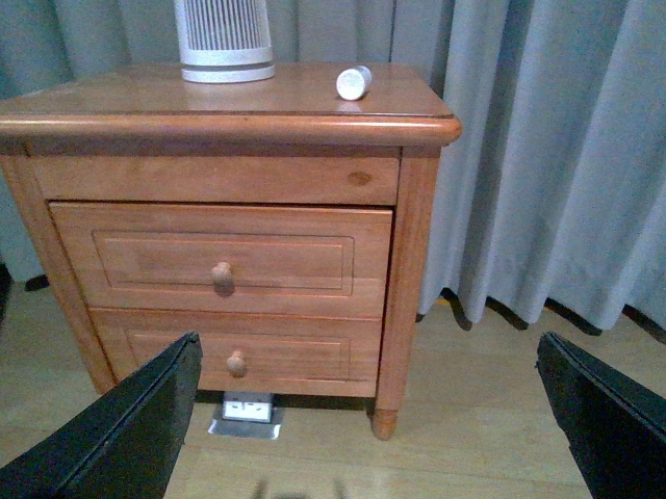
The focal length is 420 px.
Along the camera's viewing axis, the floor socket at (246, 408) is 70.1 cm out.
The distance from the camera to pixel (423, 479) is 61.5 cm.
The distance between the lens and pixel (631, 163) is 72.5 cm.
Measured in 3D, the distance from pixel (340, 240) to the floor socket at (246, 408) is 39.4 cm.
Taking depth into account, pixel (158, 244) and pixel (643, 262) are 85.7 cm apart.
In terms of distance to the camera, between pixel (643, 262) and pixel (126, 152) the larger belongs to pixel (643, 262).
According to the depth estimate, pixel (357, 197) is 43.8 cm from the camera.
